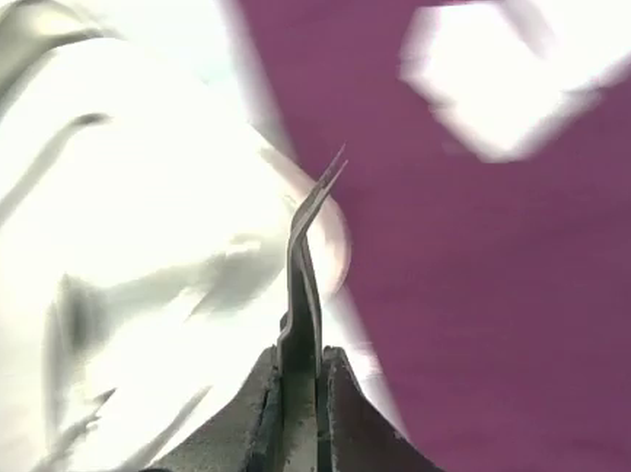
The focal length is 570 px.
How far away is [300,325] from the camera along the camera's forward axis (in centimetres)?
13.3

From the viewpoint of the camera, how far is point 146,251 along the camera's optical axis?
0.259 m

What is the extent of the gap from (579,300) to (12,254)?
10.25 inches

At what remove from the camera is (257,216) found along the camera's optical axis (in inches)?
10.13

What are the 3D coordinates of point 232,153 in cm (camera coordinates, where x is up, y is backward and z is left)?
(3.6, -25.5, 3.7)

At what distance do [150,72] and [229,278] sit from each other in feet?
0.318

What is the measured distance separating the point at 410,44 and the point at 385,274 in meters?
0.102

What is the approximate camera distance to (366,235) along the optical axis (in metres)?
0.257

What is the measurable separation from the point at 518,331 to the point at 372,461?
0.204 metres

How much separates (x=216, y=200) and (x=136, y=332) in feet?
0.234

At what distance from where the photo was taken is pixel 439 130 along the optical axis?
25.3 cm

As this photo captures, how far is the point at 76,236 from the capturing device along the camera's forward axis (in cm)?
25.9

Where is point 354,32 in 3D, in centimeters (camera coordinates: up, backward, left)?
(8.8, -25.0, -1.7)

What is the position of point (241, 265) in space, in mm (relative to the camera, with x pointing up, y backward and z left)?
(-14, -259, 33)

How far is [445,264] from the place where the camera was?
0.846ft

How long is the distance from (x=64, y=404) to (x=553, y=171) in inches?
9.81

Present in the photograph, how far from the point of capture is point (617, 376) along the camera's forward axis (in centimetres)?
26.1

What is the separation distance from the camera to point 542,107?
25.1 centimetres
